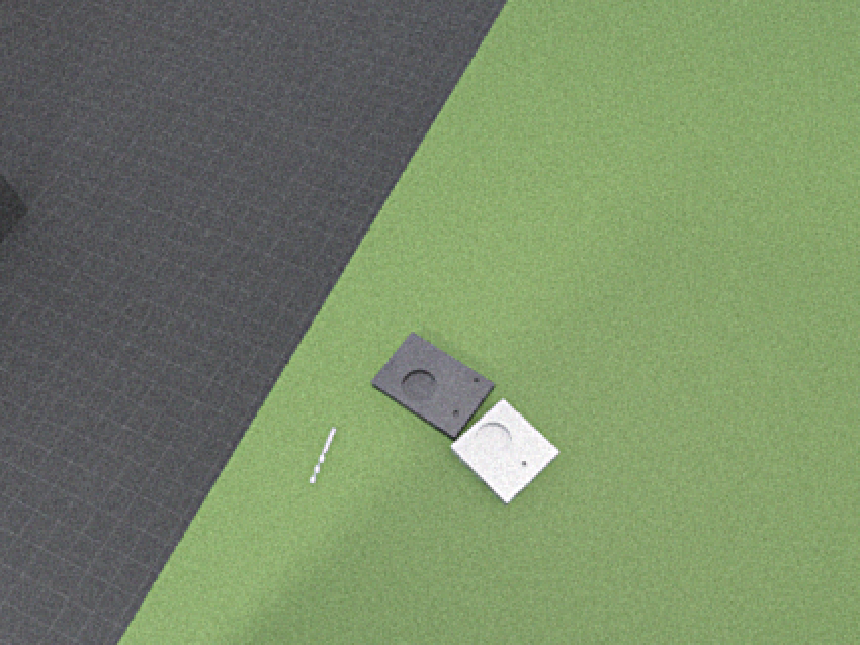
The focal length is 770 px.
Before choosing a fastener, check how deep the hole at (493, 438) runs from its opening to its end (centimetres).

approx. 1 centimetre

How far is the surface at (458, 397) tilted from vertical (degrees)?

approx. 90 deg

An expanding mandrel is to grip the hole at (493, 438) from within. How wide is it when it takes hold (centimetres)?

approx. 4 centimetres

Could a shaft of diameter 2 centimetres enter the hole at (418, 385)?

yes

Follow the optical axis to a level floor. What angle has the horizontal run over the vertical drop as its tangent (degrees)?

approx. 28 deg

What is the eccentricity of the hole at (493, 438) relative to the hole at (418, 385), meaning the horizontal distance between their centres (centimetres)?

approx. 9 centimetres

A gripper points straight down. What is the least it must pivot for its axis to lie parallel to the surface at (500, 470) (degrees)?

approx. 90 deg

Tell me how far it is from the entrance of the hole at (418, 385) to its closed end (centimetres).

approx. 1 centimetre

